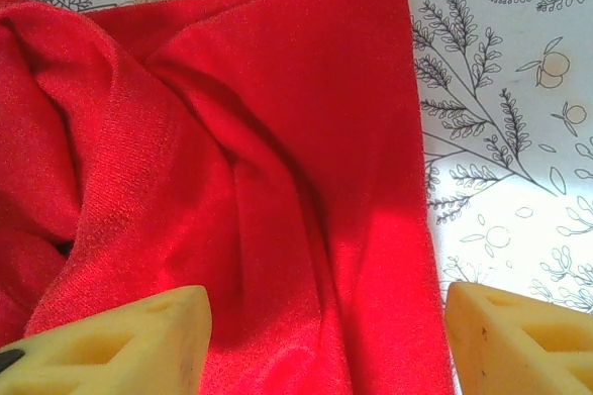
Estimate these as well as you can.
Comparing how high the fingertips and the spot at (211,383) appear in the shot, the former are higher.
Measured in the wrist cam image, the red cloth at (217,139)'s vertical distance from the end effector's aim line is 1.4 centimetres up.
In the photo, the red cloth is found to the left of the gripper.
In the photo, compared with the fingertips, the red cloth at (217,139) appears higher.
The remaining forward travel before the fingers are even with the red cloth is 6.5 centimetres.
